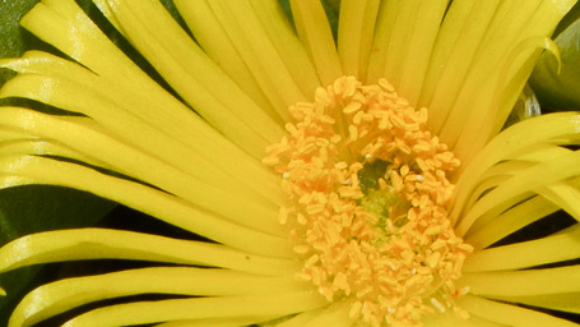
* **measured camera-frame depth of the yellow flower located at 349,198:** 16 centimeters
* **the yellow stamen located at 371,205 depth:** 16 centimeters
